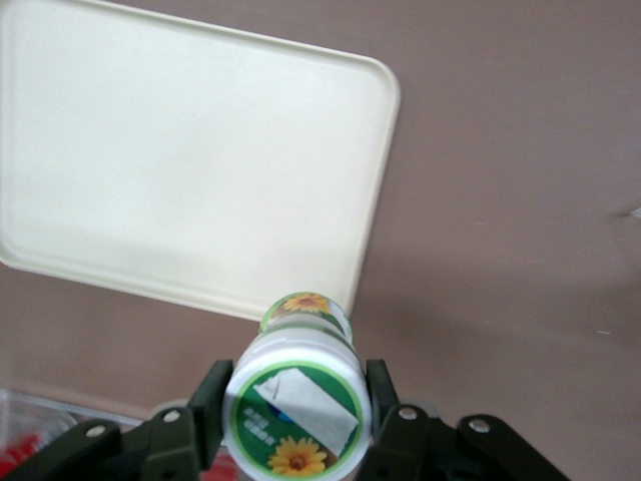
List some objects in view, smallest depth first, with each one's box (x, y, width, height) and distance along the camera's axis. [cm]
- white tray: [0, 0, 400, 320]; 37.7 cm
- clear plastic container: [0, 389, 250, 92]; 44.4 cm

